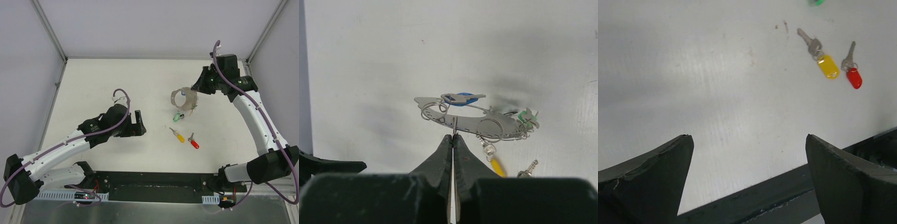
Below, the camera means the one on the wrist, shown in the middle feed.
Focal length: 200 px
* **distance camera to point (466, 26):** 39.4 cm
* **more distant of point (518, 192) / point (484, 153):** Point (484, 153)
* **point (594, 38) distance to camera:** 29.2 cm
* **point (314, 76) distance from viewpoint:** 69.6 cm
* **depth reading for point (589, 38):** 29.5 cm
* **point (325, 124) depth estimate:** 69.9 cm
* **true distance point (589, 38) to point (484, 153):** 26.6 cm
